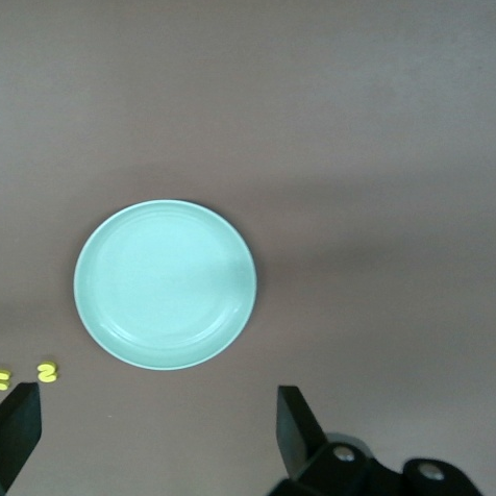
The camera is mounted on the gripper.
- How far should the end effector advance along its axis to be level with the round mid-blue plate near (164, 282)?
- around 29.8 centimeters
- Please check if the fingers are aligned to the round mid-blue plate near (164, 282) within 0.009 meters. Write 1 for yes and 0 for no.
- 0
